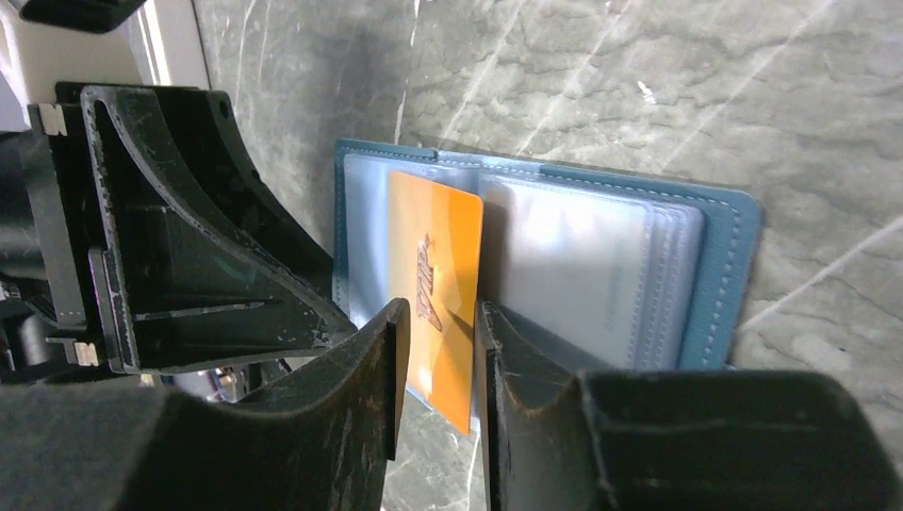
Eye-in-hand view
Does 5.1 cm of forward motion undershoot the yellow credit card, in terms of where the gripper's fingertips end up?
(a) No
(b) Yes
(a)
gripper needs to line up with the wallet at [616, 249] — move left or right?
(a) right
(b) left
(a)
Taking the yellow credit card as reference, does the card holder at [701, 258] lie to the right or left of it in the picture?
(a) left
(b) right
(b)
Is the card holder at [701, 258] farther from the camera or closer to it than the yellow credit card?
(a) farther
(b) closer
(b)
